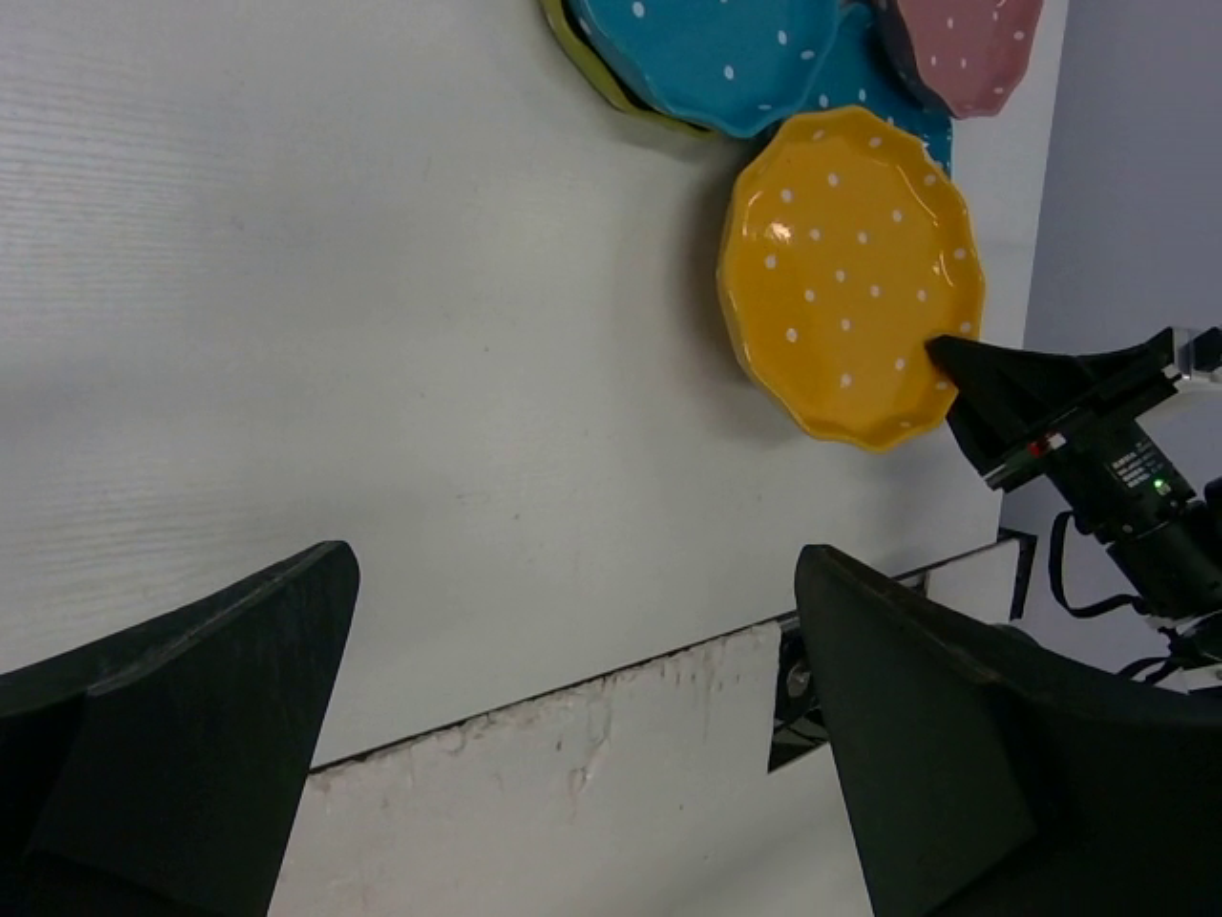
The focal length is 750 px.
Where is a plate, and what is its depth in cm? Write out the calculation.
Position in the image: (850, 262)
Opposite edges: (819, 436), (885, 122)
Span in the image = sqrt((885 - 819)**2 + (436 - 122)**2) = 321 px
Actual span ~ 18.7 cm
Distance from the camera = focal length * actual span / span in the image = 750 * 18.7 / 321 = 43.7 cm
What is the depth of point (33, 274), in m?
0.252
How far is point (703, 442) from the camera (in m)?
0.465
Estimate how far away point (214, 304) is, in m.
0.287
